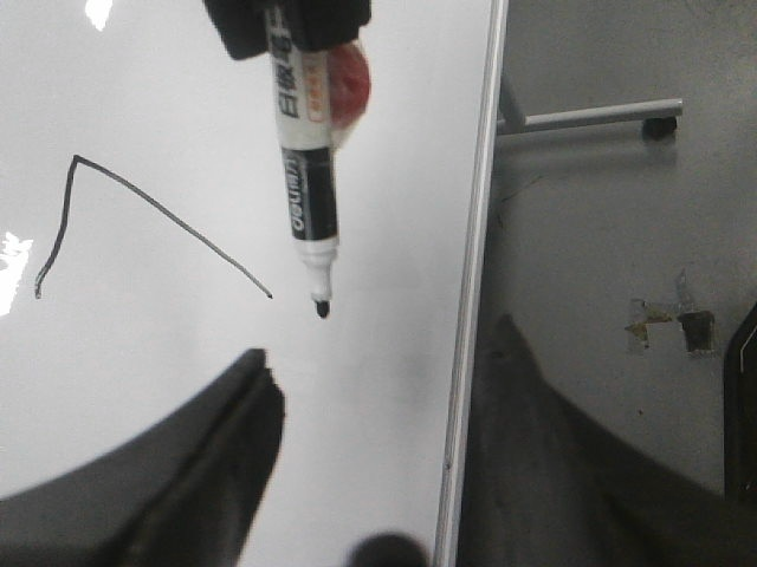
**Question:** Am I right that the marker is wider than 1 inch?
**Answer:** no

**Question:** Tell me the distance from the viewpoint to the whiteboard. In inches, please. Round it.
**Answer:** 13 inches

